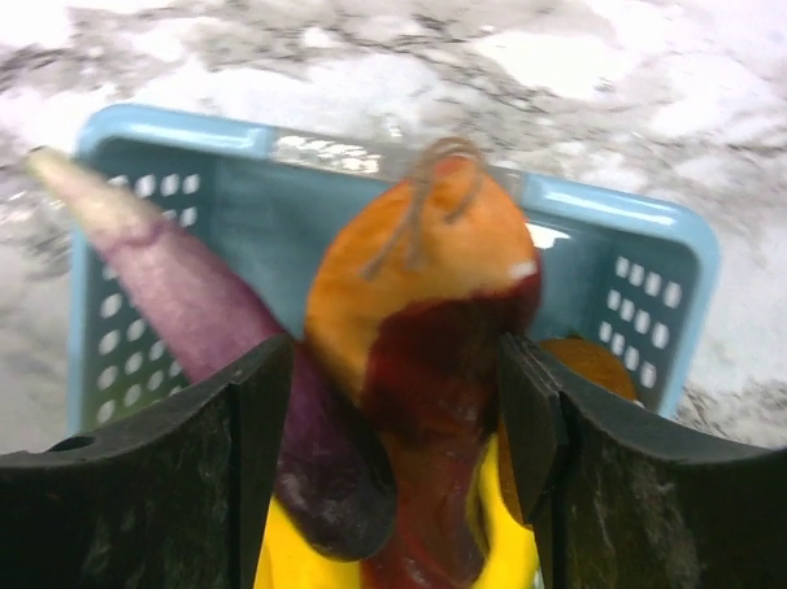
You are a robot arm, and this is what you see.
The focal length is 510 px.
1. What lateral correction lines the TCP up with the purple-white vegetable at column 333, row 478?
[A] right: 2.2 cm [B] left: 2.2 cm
[B] left: 2.2 cm
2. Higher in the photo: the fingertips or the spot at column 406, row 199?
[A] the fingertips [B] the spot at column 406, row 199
[B] the spot at column 406, row 199
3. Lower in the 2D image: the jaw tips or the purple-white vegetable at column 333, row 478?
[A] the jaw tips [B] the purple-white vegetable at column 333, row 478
[B] the purple-white vegetable at column 333, row 478
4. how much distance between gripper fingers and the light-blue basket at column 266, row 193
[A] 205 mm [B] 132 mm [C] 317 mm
[B] 132 mm
